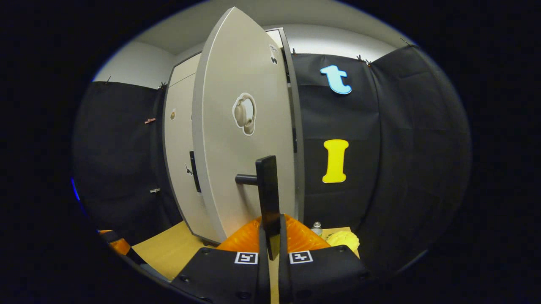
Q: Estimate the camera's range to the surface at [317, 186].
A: 689 mm
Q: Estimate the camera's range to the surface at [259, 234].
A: 94 mm
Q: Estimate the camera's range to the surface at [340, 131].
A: 628 mm
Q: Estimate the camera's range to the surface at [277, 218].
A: 112 mm
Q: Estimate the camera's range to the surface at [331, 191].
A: 678 mm
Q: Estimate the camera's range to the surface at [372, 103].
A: 560 mm
